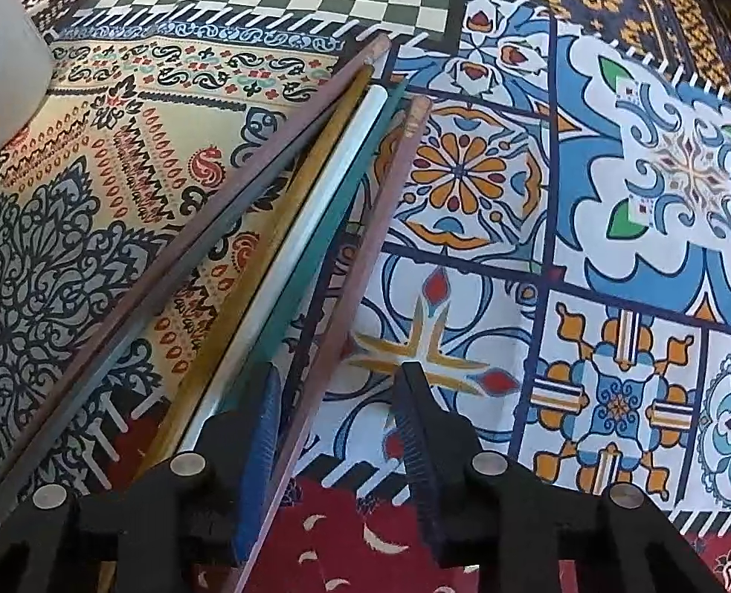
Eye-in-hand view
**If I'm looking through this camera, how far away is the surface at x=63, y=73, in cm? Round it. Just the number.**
17

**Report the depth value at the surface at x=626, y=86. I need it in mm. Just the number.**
159

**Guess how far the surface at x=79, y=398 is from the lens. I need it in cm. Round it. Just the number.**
12

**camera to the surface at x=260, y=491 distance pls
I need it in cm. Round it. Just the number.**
8

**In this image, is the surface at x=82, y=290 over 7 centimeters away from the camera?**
yes

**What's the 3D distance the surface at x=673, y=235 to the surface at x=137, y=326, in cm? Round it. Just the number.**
19

